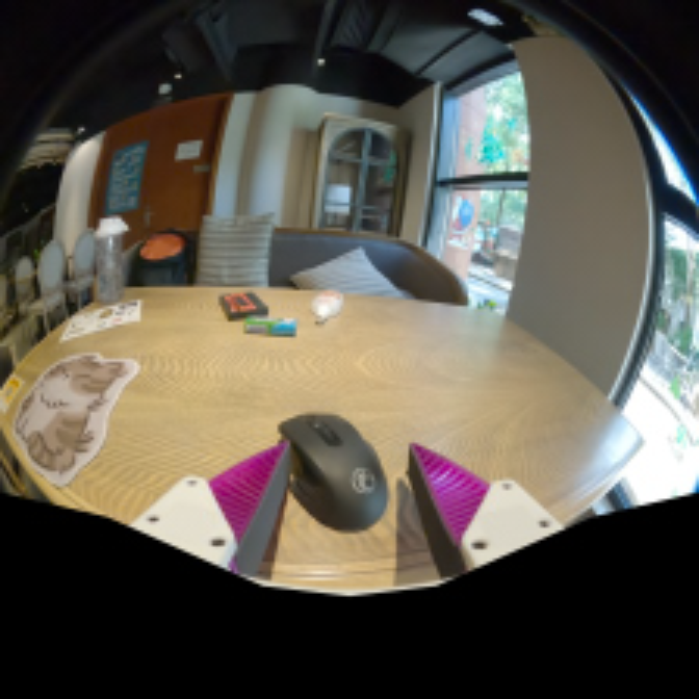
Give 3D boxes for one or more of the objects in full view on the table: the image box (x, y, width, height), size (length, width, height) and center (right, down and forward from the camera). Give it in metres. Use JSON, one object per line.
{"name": "black computer mouse", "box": [278, 415, 109, 115], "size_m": [0.097, 0.058, 0.040], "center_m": [-0.014, 0.092, 0.191]}

